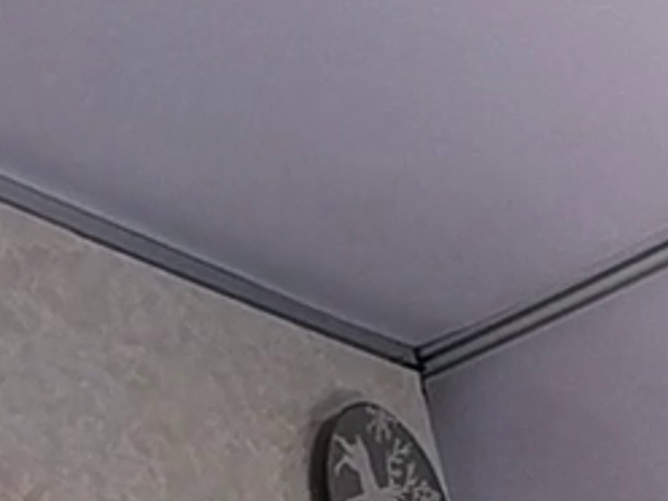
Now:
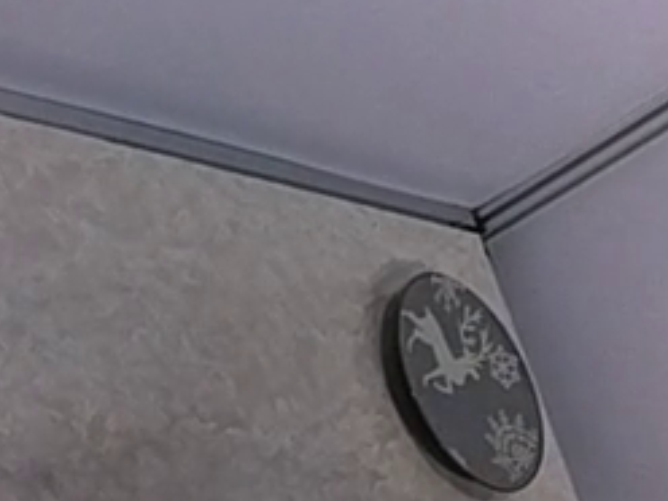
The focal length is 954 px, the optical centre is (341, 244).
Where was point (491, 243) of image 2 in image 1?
[429, 382]
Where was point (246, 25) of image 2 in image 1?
[223, 146]
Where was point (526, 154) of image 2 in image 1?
[473, 301]
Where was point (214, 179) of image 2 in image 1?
[172, 286]
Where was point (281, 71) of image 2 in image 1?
[249, 193]
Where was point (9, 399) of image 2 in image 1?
out of view
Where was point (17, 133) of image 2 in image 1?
out of view
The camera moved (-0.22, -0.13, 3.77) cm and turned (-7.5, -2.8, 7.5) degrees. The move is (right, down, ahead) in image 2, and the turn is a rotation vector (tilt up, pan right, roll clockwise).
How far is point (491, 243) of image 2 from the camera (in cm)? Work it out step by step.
In image 1: (429, 382)
Lens distortion: small
Without the rotation = (429, 382) rotated by (7.5, 2.8, -7.5) degrees = (484, 241)
Shift in x = 484 - 491 = -7 px, too small to triangulate
Estimated depth ~ 112.6 cm
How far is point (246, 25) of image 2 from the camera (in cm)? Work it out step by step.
In image 1: (223, 146)
Lens distortion: small
Without the rotation = (223, 146) rotated by (7.5, 2.8, -7.5) degrees = (248, 32)
Shift in y = 32 - 25 = 7 px, too small to triangulate
Estimated depth ~ 66.6 cm
